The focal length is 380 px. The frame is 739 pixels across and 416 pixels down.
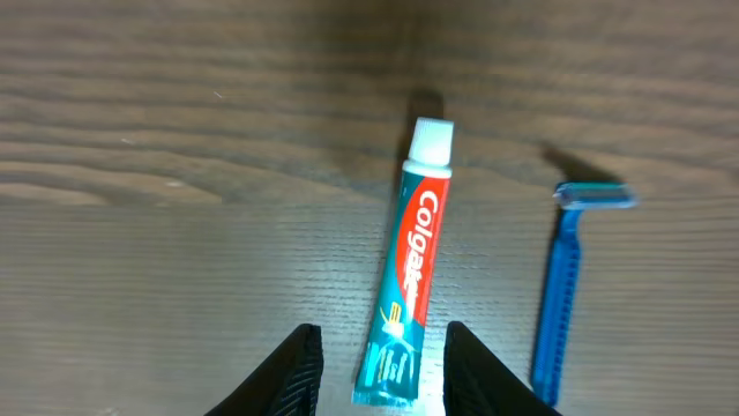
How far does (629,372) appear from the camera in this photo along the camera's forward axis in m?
0.191

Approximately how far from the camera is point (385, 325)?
174 millimetres

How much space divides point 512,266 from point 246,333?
14.0cm

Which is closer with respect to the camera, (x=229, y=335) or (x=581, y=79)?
(x=581, y=79)

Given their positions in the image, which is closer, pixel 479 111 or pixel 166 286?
pixel 479 111

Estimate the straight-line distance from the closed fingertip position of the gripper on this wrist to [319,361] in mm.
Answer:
14

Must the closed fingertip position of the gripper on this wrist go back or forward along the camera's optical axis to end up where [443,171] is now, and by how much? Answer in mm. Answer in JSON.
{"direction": "forward", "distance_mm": 64}

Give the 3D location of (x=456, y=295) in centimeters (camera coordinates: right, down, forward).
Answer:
(4.2, 4.3, 18.7)

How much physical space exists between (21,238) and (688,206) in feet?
1.086

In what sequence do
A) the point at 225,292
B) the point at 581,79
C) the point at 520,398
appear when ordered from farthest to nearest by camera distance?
1. the point at 225,292
2. the point at 581,79
3. the point at 520,398

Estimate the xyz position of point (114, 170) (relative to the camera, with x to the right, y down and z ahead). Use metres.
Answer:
(-0.127, -0.019, 0.183)

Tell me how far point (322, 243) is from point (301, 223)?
0.55 inches

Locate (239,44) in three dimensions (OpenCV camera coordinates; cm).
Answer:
(-6.1, -7.5, 17.0)

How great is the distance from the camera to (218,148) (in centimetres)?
17.9

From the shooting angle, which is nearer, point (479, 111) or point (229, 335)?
point (479, 111)

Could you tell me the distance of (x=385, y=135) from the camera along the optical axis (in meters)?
0.175

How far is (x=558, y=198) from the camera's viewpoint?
0.576 feet

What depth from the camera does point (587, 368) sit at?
19.1 cm

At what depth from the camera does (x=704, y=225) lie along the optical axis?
176mm

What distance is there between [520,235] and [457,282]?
0.038 metres

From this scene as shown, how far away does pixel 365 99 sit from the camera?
17.2 cm

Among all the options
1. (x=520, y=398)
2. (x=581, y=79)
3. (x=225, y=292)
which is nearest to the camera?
(x=520, y=398)

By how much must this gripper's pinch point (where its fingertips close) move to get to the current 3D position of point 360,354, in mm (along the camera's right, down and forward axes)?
(-5, 42, 100)

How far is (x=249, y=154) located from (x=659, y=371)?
0.233 metres

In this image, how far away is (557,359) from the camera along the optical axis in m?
0.189

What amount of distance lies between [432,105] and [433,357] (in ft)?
0.409

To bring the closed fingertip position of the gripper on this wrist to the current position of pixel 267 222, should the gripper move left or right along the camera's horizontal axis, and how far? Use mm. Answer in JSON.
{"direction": "left", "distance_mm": 51}
